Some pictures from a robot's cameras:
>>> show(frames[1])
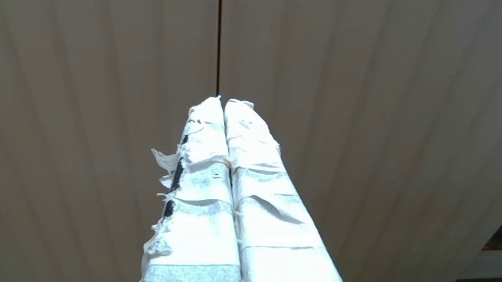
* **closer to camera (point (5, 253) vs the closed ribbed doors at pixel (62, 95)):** the closed ribbed doors at pixel (62, 95)
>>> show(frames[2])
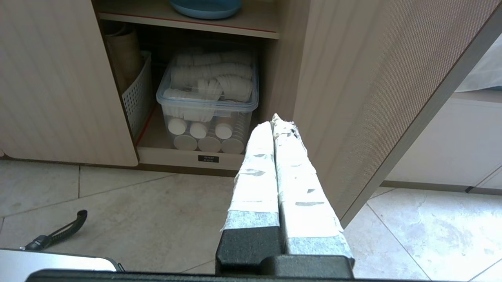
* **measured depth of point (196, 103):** 721 millimeters
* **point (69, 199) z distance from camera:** 789 millimeters
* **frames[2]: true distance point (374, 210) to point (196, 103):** 703 millimeters
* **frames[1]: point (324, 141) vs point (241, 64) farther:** point (324, 141)
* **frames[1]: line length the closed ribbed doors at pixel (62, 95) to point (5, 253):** 330 millimeters
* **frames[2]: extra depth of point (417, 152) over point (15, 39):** 283 millimeters
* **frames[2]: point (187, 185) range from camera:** 871 millimeters
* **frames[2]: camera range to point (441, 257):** 787 millimeters
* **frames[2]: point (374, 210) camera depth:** 882 millimeters
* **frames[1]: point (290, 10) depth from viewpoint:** 386 millimeters
